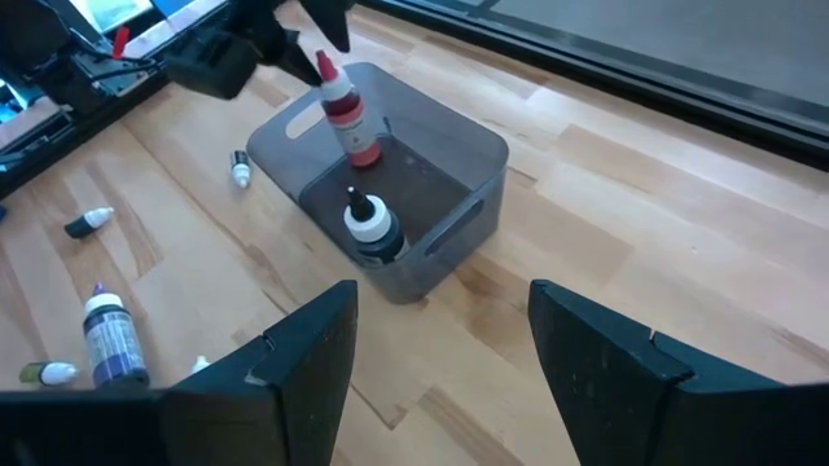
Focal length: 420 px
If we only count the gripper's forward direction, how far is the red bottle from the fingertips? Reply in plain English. The remaining forward travel before the fingers are even with the red bottle is 11 in.
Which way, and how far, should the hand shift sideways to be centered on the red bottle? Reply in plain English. Seen from the wrist camera, the red bottle is offset from the fingertips by 3 in left.
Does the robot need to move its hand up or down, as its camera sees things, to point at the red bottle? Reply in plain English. To face the red bottle head-on, the arm should shift in its camera frame up.
